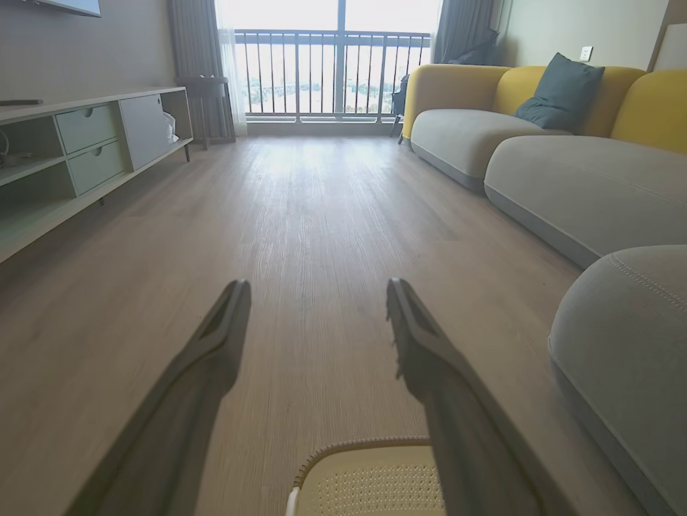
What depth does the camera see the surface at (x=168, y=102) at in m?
It's 2.27 metres away.

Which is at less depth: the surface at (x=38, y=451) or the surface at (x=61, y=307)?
The surface at (x=38, y=451) is nearer the lens.

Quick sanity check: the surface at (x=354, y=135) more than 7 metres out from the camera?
Nope.

